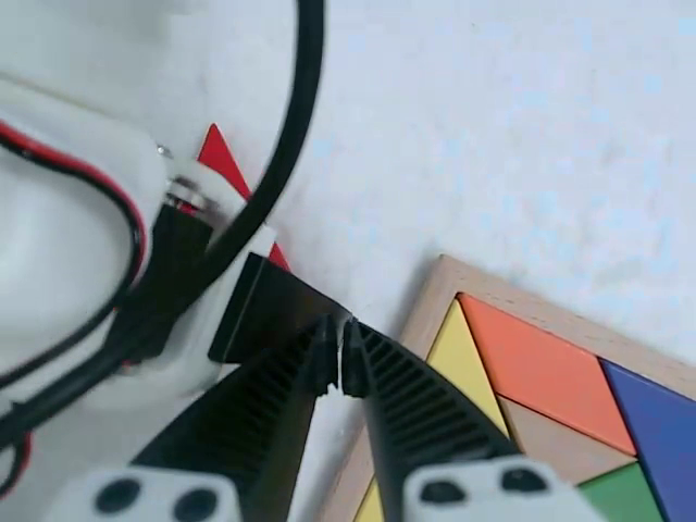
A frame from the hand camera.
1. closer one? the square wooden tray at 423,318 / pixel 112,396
Pixel 112,396 is the nearer one.
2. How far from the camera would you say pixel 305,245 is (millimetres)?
It's 182 mm away.
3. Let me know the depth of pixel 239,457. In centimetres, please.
It's roughly 8.2 cm from the lens.
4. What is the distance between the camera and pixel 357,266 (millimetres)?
Depth: 180 mm.
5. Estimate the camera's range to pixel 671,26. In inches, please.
Pixel 671,26 sits about 7.6 in away.
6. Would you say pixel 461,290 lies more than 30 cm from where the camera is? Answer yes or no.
No
